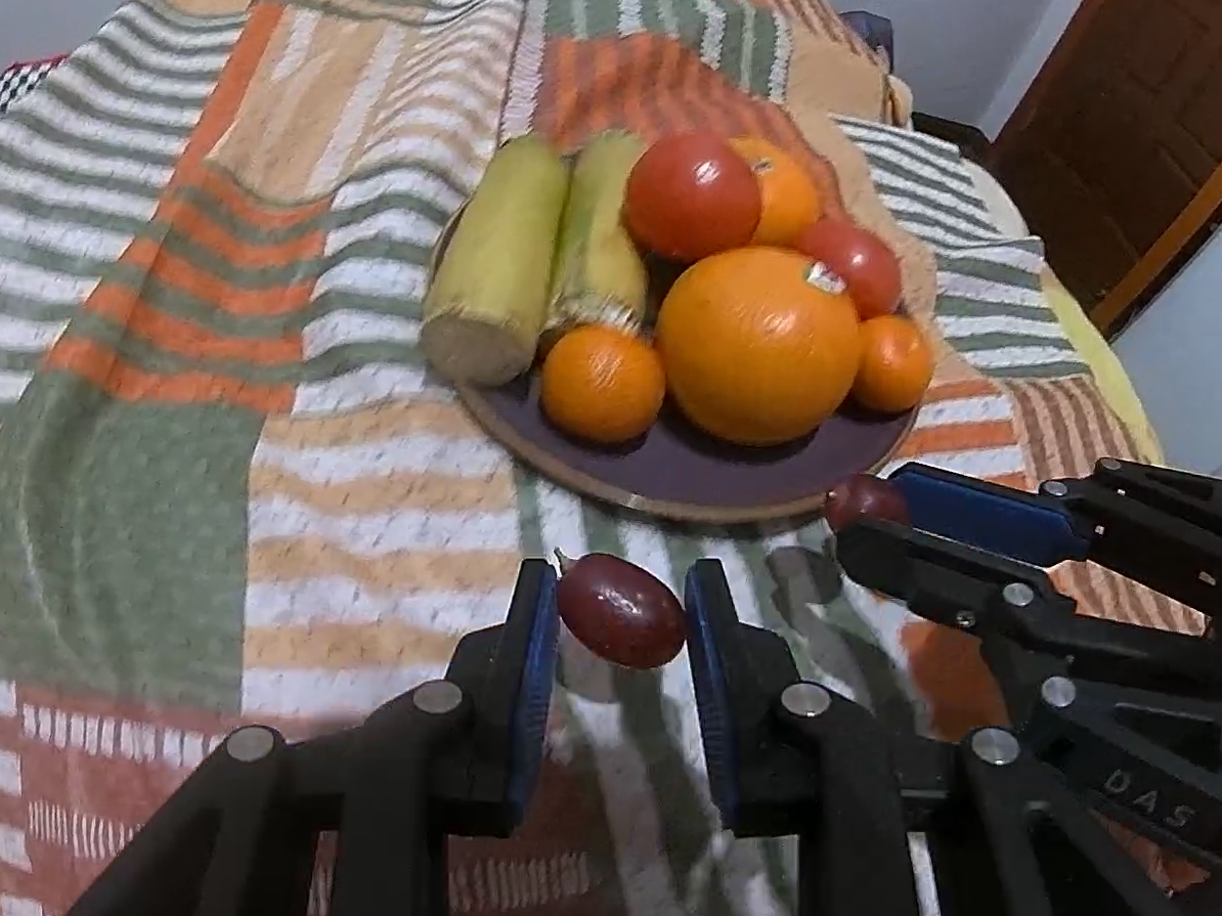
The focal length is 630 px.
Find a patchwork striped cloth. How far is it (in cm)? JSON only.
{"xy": [143, 477], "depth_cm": 14.9}
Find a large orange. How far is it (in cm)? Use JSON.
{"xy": [757, 330], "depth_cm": 17.5}
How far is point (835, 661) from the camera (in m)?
0.17
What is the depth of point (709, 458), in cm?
20.4
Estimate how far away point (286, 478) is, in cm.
16.7
